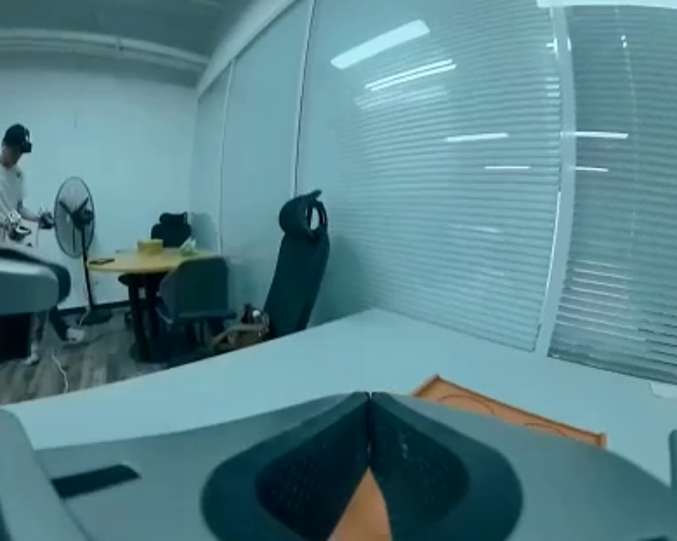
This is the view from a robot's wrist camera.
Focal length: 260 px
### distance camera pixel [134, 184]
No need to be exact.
2466 mm

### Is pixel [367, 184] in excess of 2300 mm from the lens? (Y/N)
N

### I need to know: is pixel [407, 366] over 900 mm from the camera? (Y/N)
N

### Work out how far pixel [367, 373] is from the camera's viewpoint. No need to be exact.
522 mm

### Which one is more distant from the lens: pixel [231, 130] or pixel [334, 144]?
Pixel [231, 130]

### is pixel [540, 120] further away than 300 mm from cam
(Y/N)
Y

